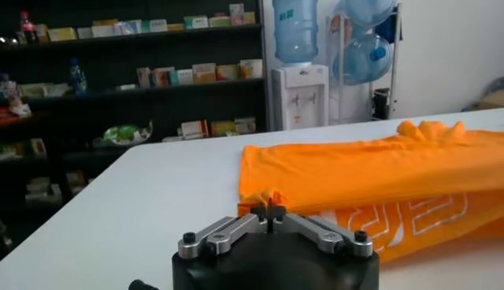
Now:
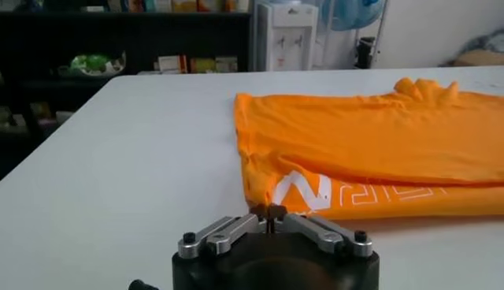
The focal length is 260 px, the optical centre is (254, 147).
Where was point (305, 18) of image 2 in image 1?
[317, 77]
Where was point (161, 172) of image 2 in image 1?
[158, 244]
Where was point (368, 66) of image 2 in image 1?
[387, 116]
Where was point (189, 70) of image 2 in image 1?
[210, 133]
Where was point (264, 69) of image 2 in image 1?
[282, 127]
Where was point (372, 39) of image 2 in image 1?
[387, 90]
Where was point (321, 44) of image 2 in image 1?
[336, 99]
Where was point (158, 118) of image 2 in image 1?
[165, 185]
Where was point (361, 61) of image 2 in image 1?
[379, 111]
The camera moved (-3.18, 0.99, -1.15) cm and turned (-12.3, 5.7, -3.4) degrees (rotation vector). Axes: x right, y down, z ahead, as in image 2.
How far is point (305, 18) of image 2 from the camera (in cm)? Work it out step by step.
In image 1: (317, 77)
Lens distortion: small
Corrected for the turn = (317, 77) rotated by (12.3, -5.7, 3.4) degrees = (300, 18)
Shift in x = 300 − 305 = -5 px, too small to triangulate
Estimated depth ≈ 144.3 cm
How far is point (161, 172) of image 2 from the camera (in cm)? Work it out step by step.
In image 1: (158, 244)
Lens distortion: small
Corrected for the turn = (158, 244) rotated by (12.3, -5.7, 3.4) degrees = (129, 181)
Shift in x = 129 − 161 = -32 px
Pixels from centre = 129 − 254 = -125 px
Depth = (focal length × move right − pixels from centre × move ahead) ÷ shift = (260 × (-3.18) − (-125) × (-1.15)) ÷ (-32) = (-826.8 − 143.75) ÷ (-32) = -970.55 ÷ (-32) = 30.3 cm
